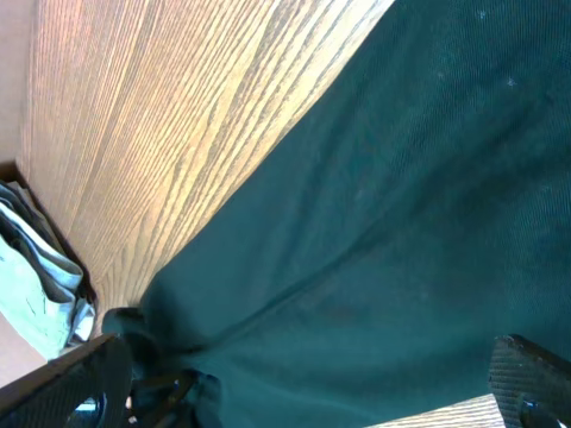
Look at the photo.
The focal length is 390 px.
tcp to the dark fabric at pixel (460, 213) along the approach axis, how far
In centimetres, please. Estimated 10.2 cm.
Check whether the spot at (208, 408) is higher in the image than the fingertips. No.
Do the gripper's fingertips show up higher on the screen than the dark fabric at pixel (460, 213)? No.
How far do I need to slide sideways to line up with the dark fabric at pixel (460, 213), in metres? It comes to 0.074 m right.
